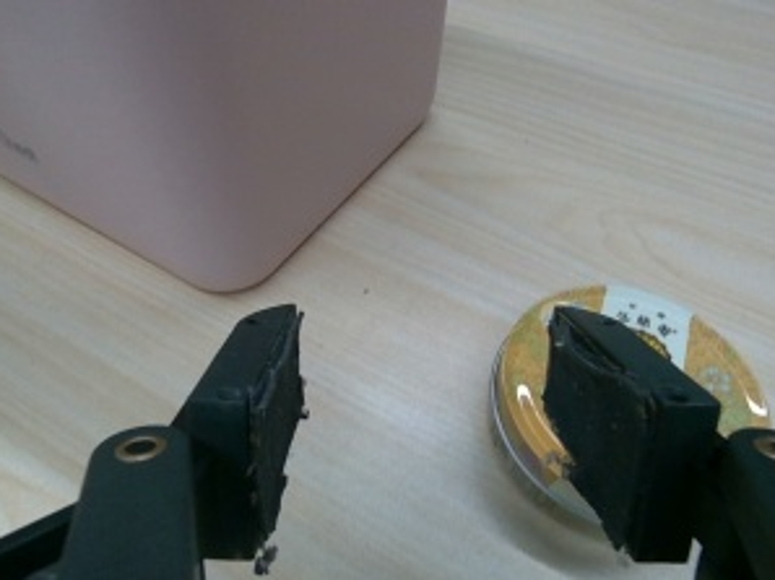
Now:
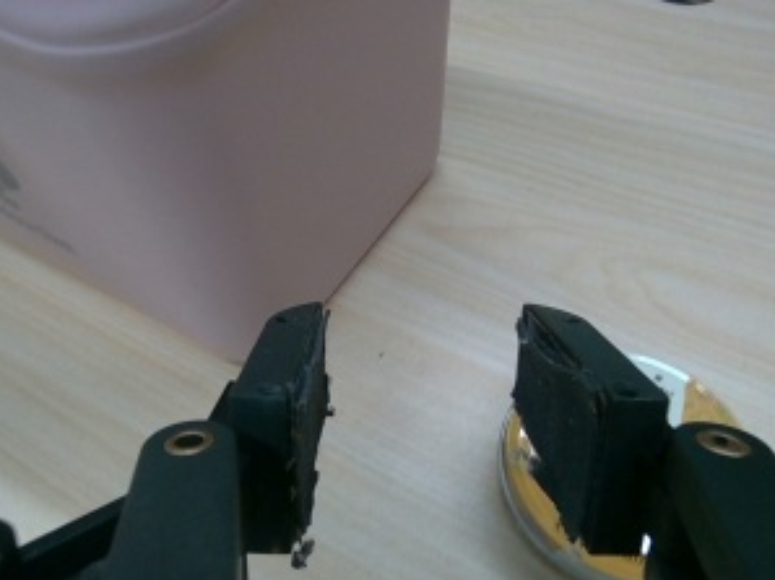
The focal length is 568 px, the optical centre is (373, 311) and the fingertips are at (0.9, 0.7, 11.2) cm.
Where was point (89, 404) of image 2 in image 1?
[45, 327]
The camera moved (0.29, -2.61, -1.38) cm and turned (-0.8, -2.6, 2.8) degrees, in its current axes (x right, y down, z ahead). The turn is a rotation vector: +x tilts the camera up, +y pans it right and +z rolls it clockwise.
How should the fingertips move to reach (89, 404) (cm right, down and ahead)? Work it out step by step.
In image 1: (45, 327)
Lens distortion: small
Corrected for the turn = (45, 327) rotated by (0.8, 2.6, -2.8) degrees = (80, 334)
Disparity in y = 334 - 404 = -70 px
Pixels from centre = 334 - 311 = 23 px
Depth = (focal length * move down - pixels from centre * move ahead) / disparity = (568 * (-2.61) - 23 * (-1.38)) / (-70) = (-1482.48 - (-31.74)) / (-70) = -1450.74 / (-70) = 20.7 cm
Right of the camera = (x - centre x) * depth / focal length = (89 - 373) * 20.7 / 568 = -10.3 cm
Down from the camera = (y - centre y) * depth / focal length = (404 - 311) * 20.7 / 568 = 3.4 cm
Offset = (right, down, depth) - fingertips = (-10.3, 3.4, 20.7) - (0.9, 0.7, 11.2) = (-11.2, 2.7, 9.5) cm
If I closed now, would that point be between the fingertips? no
